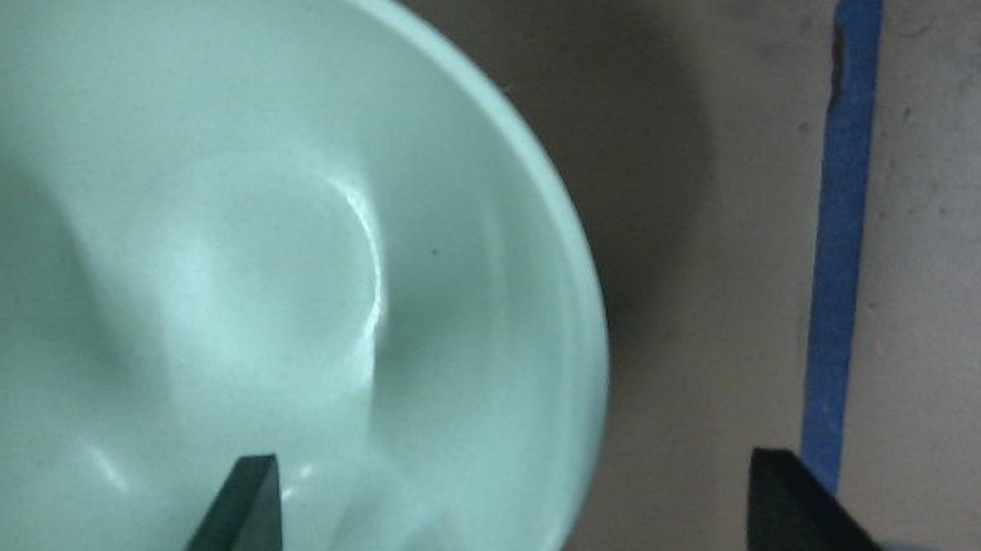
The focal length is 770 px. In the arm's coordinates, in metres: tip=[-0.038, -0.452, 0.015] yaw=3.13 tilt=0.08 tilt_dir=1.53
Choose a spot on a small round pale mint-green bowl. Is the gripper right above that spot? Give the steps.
Small round pale mint-green bowl: pixel (238, 216)
Where the gripper would land: (511, 475)
Gap right in the image ≈ -0.057 m
Gap up in the image ≈ 0.054 m
Image right, in the arm's axes = (cos(yaw), sin(yaw)) = (cos(3.13), sin(3.13)) = (-1.000, 0.012)
Image up, in the arm's axes = (-sin(yaw), cos(yaw)) = (-0.012, -1.000)
Move = gap right × image right + gap up × image up = -0.057 × (-1.000, 0.012) + 0.054 × (-0.012, -1.000) = (0.056, -0.055) m
Target = tip + move = (-0.038, -0.452) + (0.056, -0.055) = (0.018, -0.507) m
Distance to move = √(0.056² + (-0.055)²) = 0.078 m
Lined up (within 0.02 m)? 0.078 ≥ 0.02, so no
